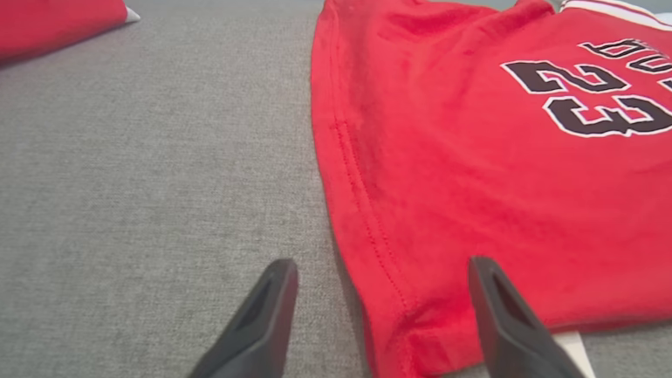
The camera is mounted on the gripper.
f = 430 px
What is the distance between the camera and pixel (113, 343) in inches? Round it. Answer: 6 in.
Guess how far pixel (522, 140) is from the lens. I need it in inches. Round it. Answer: The depth is 9 in.
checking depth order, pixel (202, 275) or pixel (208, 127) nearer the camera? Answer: Pixel (202, 275) is the nearer one.
